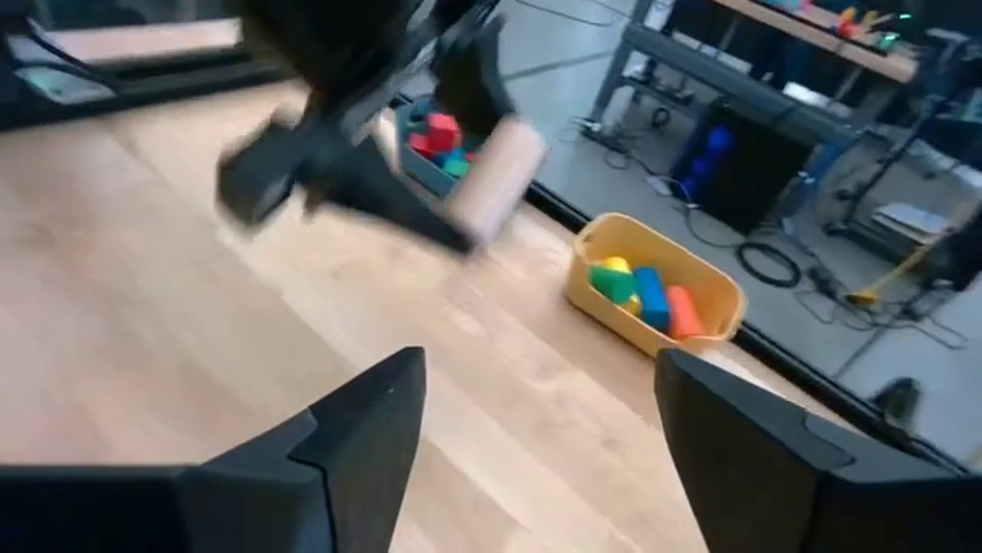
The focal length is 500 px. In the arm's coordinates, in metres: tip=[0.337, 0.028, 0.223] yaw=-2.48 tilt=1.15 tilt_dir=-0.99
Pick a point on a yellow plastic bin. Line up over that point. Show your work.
Yellow plastic bin: pixel (619, 237)
Going straight down, the gripper lands: below the picture
Gap right in the picture ≈ 0.157 m
Gap up in the picture ≈ 0.327 m
Picture right, in the arm's axes = (cos(yaw), sin(yaw)) = (cos(-2.48), sin(-2.48)) = (-0.789, -0.614)
Picture up, in the arm's axes = (-sin(yaw), cos(yaw)) = (0.614, -0.789)
Move = gap right · picture right + gap up · picture up = 0.157 · (-0.789, -0.614) + 0.327 · (0.614, -0.789) = (0.077, -0.354) m
New position = tip + move = (0.337, 0.028) + (0.077, -0.354) = (0.414, -0.326) m
Length of the move = √(0.077² + (-0.354)²) = 0.362 m
Lined up to begin with (within 0.02 m)? 0.362 ≥ 0.02, so no
